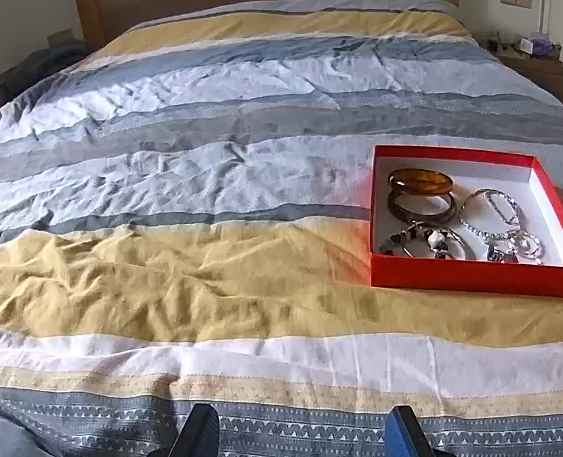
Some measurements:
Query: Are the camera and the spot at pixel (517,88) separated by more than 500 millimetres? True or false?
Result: True
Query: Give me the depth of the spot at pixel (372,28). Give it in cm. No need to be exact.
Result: 141 centimetres
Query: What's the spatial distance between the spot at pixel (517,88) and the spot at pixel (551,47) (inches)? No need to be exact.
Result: 46 inches
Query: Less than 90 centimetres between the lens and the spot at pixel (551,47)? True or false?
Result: False
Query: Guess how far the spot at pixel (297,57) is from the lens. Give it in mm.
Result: 1096 millimetres
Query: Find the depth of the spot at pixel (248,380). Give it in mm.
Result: 272 millimetres
